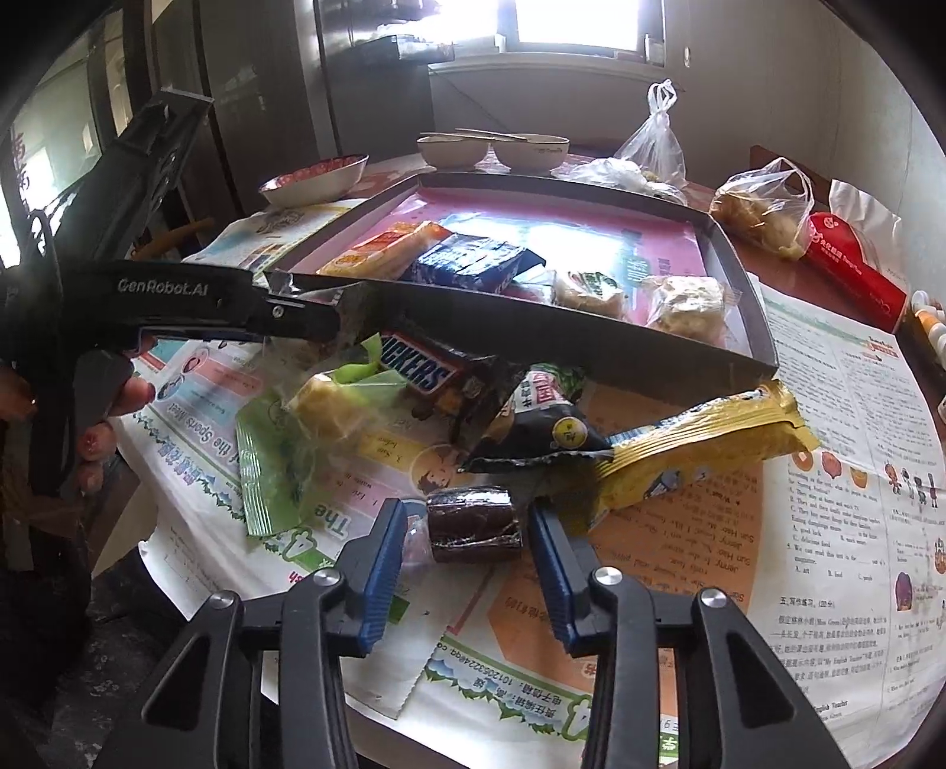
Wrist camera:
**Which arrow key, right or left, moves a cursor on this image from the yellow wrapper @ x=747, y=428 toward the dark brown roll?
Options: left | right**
left

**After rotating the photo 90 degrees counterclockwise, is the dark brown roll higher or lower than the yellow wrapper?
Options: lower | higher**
lower

